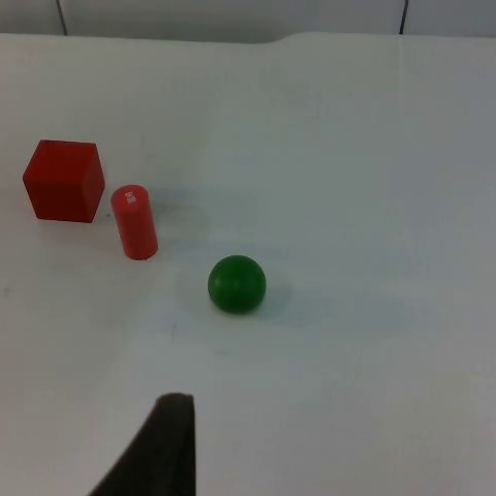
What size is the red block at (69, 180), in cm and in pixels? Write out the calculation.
Physical span ≈ 6.9 cm
Opposite edges: (23, 178), (103, 183)
Span in pixels = √((103 − 23)² + (183 − 178)²) = 80 px
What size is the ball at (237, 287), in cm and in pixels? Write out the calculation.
Physical span ≈ 4.2 cm
Opposite edges: (237, 255), (237, 313)
Span in pixels = 313 − 255 = 58 px
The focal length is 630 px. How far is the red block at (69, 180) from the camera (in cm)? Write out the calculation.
Distance = focal length × physical span ÷ span in pixels = 630 × 6.9 ÷ 80 = 54.3 cm
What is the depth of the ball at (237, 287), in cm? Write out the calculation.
Distance = focal length × physical span ÷ span in pixels = 630 × 4.2 ÷ 58 = 45.6 cm
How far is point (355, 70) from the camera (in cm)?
66.0
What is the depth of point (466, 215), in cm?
51.8
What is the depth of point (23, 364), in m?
0.445
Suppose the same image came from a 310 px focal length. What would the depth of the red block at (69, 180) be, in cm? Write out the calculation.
Distance = focal length × physical span ÷ span in pixels = 310 × 6.9 ÷ 80 = 26.7 cm
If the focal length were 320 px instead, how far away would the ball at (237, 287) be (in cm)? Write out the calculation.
Distance = focal length × physical span ÷ span in pixels = 320 × 4.2 ÷ 58 = 23.2 cm
